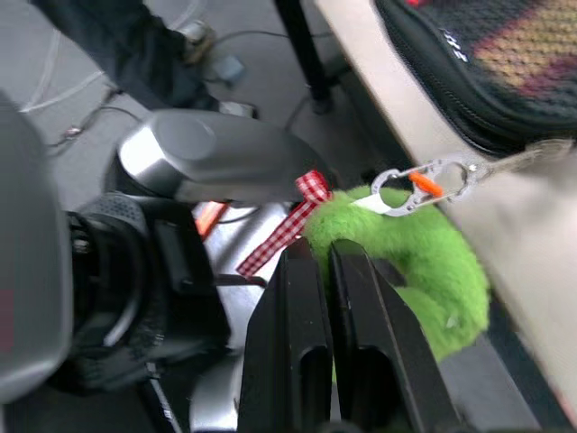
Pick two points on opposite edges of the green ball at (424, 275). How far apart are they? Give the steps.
Real size ≈ 5.9 cm
Edge pixels: (320, 205), (489, 319)
Size in pixels = √((489 − 320)² + (319 − 205)²) = 204 px
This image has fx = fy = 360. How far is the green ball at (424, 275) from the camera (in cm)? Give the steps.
Distance = focal length × real size ÷ size in pixels = 360 × 5.9 ÷ 204 = 10.4 cm
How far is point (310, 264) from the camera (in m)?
0.079
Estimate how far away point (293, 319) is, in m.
0.064
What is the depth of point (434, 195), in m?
0.124
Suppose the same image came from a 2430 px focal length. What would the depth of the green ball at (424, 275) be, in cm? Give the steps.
Distance = focal length × real size ÷ size in pixels = 2430 × 5.9 ÷ 204 = 70.3 cm
